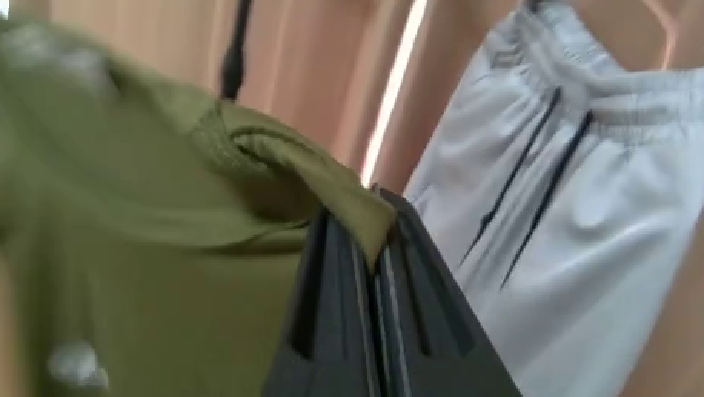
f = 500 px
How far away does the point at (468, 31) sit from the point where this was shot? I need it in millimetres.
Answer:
Roughly 629mm from the viewpoint.
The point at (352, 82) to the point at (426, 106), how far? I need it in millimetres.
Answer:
They're about 112mm apart.
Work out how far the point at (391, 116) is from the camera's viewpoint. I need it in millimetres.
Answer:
Roughly 706mm.
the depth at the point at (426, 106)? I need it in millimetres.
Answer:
Roughly 684mm.
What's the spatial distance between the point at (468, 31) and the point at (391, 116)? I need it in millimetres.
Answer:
Just about 147mm.
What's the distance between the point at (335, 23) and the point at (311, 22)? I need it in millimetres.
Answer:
Approximately 39mm.
